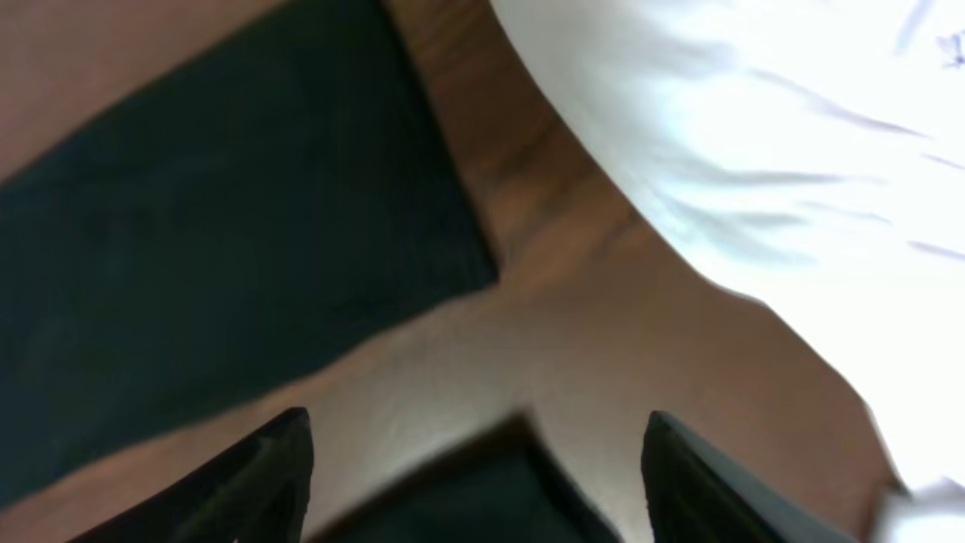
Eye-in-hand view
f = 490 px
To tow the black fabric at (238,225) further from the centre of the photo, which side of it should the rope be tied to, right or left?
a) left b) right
a)
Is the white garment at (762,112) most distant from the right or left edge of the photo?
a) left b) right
a)
